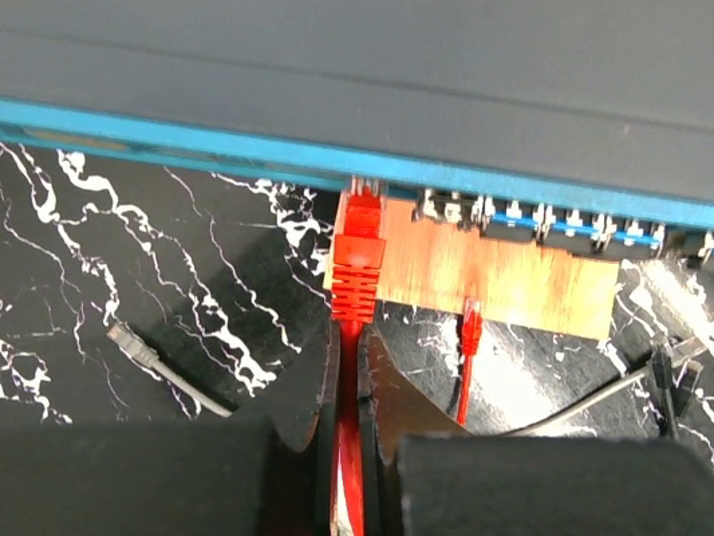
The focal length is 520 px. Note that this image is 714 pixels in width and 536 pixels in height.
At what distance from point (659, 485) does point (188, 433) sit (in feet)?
0.11

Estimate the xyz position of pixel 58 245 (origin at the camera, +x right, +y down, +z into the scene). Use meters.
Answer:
(-0.247, -0.018, 0.429)

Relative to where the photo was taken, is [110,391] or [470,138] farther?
[110,391]

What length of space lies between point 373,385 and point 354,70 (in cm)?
6.7

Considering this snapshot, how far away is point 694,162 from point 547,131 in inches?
1.29

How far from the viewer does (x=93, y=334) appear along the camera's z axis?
1.385ft

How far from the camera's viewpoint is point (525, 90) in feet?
0.37

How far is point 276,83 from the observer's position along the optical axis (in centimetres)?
11.3

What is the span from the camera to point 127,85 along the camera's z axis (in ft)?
0.37

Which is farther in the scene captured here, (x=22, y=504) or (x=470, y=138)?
(x=470, y=138)

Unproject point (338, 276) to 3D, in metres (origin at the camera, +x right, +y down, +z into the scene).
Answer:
(-0.005, 0.002, 0.132)

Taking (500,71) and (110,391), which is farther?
(110,391)

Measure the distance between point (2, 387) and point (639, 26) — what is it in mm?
491

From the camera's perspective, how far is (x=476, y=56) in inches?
4.44

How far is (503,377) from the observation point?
1.340 ft

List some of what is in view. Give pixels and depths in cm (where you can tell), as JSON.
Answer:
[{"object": "red plug", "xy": [359, 255], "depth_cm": 13.1}, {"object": "clear plug", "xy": [129, 341]}]

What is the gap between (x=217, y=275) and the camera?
16.64 inches

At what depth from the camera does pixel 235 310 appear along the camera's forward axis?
420 mm
